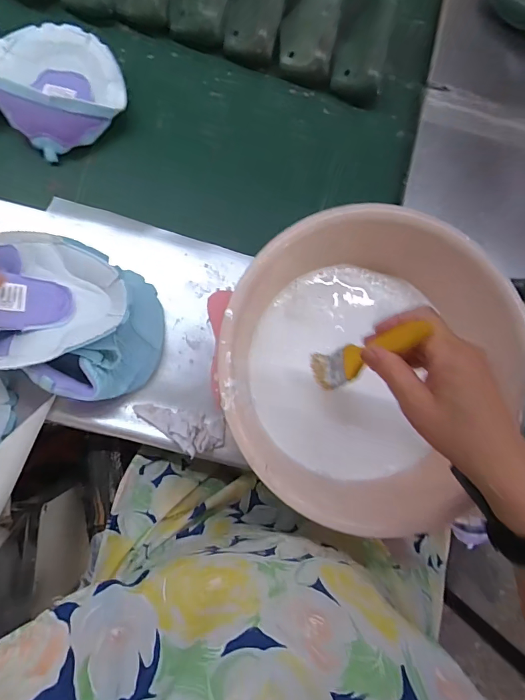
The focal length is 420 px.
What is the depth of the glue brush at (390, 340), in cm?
37.2
